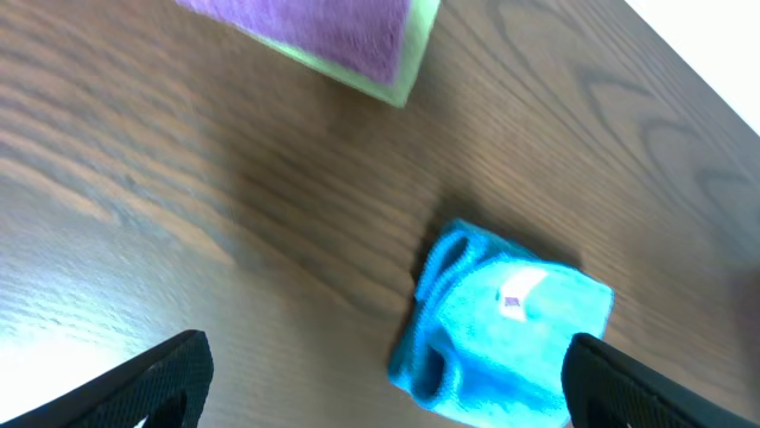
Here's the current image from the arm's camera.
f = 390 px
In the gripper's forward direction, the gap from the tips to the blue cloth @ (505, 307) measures 117 millimetres.
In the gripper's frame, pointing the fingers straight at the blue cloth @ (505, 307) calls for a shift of 76 millimetres right and 83 millimetres down.
